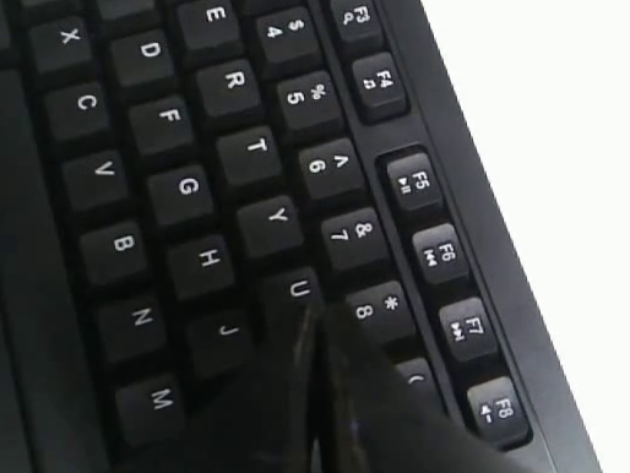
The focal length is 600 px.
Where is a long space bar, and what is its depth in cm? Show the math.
Pixel: (56, 387)
Edge pixels: (0, 297), (68, 283)
Apparent size = √((68 − 0)² + (297 − 283)²) = 69 px
Actual size ≈ 1.7 cm
Distance = focal length × actual size / apparent size = 600 × 1.7 / 69 = 14.8 cm
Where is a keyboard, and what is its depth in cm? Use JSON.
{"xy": [204, 139], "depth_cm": 15.6}
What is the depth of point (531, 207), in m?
0.173
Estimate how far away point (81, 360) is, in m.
0.143
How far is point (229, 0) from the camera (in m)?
0.164
